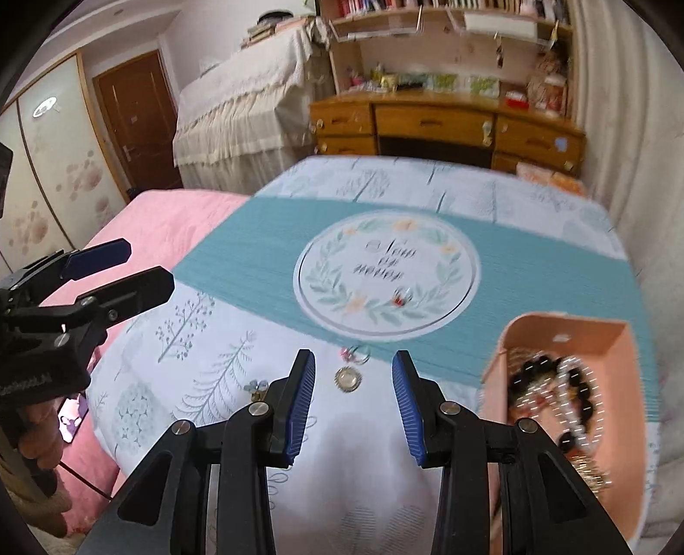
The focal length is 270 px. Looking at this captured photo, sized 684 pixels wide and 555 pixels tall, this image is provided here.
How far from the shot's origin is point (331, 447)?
0.162 meters

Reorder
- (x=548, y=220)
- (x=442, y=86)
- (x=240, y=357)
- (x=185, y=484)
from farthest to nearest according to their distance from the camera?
(x=442, y=86)
(x=548, y=220)
(x=240, y=357)
(x=185, y=484)

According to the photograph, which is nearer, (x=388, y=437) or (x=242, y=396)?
(x=388, y=437)

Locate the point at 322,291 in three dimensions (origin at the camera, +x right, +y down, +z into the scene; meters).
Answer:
(-0.020, 0.015, 0.275)

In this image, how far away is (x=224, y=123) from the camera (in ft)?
4.424

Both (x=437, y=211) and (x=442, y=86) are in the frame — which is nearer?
(x=437, y=211)

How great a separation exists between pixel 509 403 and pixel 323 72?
5.258ft

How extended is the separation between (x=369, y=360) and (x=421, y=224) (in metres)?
0.201

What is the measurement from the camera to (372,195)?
410 mm

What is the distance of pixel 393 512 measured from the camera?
0.119m

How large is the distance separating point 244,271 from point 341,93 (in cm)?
136.9

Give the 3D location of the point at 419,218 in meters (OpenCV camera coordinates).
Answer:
(0.104, -0.080, 0.341)

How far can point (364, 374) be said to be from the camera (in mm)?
201

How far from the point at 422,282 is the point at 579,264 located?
21.6 centimetres

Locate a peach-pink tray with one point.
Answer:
[618, 339]

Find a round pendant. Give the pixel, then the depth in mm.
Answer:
[349,379], 200 mm

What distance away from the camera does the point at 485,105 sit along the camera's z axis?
726 millimetres

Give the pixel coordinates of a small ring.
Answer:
(356, 354)

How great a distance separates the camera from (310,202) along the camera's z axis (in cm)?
42.9

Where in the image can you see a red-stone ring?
(401, 298)

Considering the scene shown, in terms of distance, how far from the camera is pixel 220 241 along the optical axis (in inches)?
15.84
